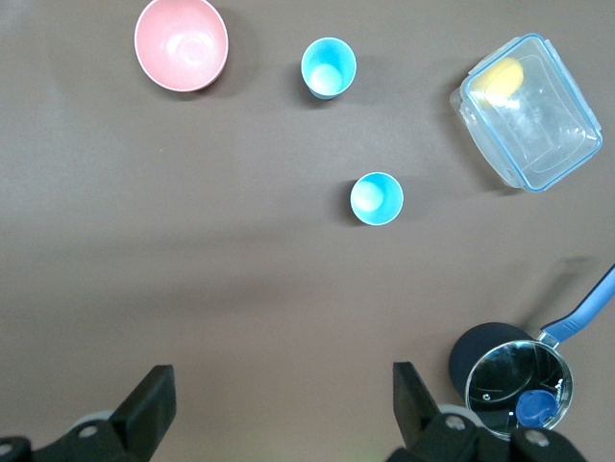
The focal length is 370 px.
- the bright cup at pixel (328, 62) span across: 8.3 centimetres
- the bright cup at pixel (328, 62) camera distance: 57.7 centimetres
